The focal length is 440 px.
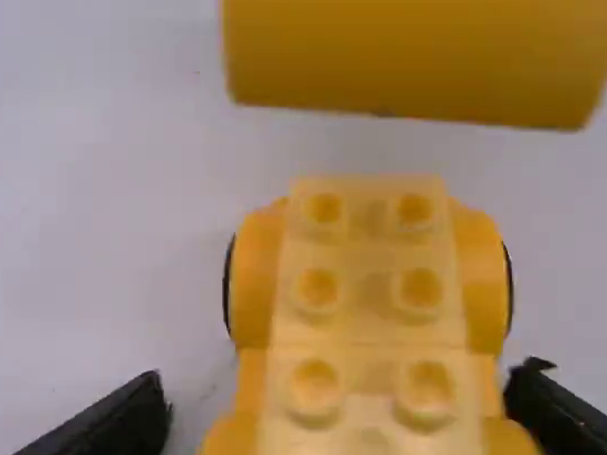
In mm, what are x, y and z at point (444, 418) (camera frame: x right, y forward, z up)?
(21, 61, -28)

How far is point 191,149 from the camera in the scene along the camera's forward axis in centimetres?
15.8

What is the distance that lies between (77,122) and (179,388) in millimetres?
118

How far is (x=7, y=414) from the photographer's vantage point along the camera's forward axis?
107mm

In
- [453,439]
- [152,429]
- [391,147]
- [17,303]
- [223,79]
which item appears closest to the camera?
[453,439]

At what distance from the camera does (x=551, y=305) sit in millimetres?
109

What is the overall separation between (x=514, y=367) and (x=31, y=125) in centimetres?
18.6

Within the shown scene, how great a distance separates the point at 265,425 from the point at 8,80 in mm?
199

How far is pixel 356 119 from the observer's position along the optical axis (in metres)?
0.162

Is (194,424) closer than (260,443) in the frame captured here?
No

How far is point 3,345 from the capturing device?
11.8 cm

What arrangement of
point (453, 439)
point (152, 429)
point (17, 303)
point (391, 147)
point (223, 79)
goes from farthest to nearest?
point (223, 79) > point (391, 147) > point (17, 303) > point (152, 429) > point (453, 439)

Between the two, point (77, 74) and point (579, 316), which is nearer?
point (579, 316)

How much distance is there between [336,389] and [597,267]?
3.69 inches

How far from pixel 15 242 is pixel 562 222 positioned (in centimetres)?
16.8

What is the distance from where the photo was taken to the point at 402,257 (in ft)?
0.257

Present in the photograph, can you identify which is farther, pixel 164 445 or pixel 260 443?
pixel 164 445

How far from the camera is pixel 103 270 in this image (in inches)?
5.10

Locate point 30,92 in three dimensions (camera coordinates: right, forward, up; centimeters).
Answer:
(-11.3, 18.8, 5.6)

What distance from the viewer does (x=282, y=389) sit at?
0.066 meters

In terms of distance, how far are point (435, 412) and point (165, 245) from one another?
9.6cm

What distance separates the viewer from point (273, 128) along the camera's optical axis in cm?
16.2

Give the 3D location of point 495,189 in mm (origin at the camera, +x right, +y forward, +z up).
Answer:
(62, 136, 12)
